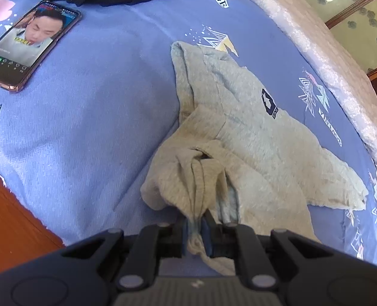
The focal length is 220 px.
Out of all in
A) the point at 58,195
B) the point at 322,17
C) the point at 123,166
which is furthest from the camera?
the point at 322,17

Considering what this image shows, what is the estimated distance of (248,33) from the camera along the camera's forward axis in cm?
55.3

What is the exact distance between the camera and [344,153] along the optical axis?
66.2cm

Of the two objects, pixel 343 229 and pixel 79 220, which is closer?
pixel 79 220

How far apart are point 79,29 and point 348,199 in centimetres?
75.6

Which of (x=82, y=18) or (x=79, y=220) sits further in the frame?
(x=82, y=18)

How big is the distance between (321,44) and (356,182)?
69.4cm

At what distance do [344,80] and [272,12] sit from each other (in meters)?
0.445

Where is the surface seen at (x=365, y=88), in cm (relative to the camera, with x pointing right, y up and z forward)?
(114.6, 43.5, 107.4)

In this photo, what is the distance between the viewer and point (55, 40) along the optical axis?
0.232 metres

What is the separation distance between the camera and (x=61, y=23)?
243 mm

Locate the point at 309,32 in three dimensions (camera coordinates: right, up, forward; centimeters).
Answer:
(56.0, 57.4, 82.6)

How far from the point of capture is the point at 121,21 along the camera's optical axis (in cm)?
30.7

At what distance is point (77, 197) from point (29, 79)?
151 millimetres

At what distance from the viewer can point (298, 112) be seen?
1.747ft

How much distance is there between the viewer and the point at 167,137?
0.273 meters

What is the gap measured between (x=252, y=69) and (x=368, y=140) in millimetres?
880

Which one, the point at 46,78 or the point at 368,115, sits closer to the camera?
the point at 46,78

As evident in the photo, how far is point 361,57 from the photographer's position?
5.378 feet

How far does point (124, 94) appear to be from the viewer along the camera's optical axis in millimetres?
262

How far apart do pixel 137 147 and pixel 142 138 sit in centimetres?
1.4

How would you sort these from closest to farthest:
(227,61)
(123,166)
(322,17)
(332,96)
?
1. (123,166)
2. (227,61)
3. (332,96)
4. (322,17)

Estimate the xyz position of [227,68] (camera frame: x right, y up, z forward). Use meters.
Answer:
(0.069, 0.153, 0.380)
